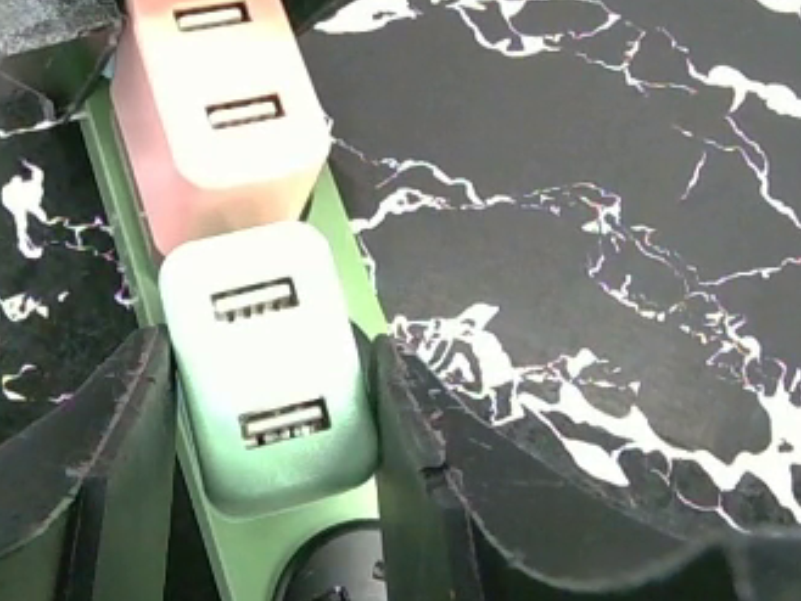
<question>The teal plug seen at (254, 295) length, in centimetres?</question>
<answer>~3.9 centimetres</answer>
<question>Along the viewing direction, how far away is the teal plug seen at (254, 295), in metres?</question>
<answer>~0.138 metres</answer>
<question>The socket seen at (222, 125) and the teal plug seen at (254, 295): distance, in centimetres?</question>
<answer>~2.6 centimetres</answer>
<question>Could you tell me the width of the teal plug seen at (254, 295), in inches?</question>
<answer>~1.0 inches</answer>
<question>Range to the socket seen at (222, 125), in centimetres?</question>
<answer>~14.3 centimetres</answer>
